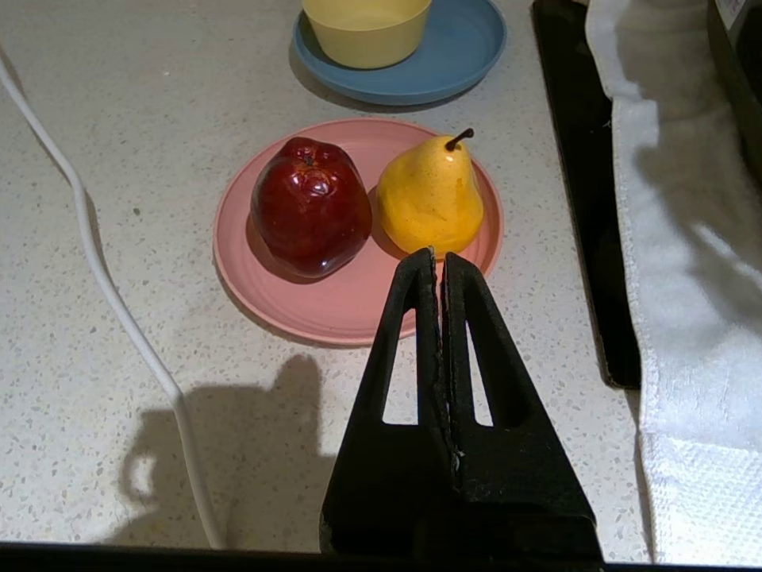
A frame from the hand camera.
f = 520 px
Determine the physical width of the apple at [311, 215]. [m] Round it.
roughly 0.07 metres
How far is the pear from me, looking through this camera? [m] Round it.
roughly 0.32 metres
